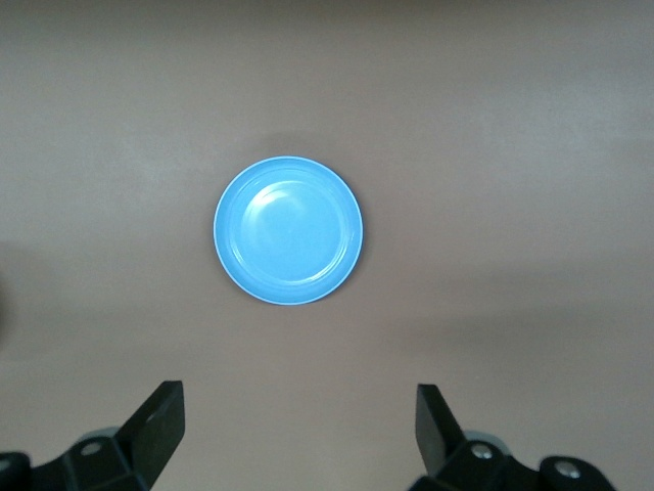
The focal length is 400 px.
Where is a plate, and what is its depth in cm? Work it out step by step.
Position in the image: (287, 222)
Endpoints: (214, 230), (362, 230)
Apparent span = 362 - 214 = 148 px
True span ≈ 20.1 cm
Distance = focal length × true span / apparent span = 400 × 20.1 / 148 = 54.3 cm
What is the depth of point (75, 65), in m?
0.538
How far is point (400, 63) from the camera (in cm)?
52.9
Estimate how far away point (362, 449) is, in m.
0.582
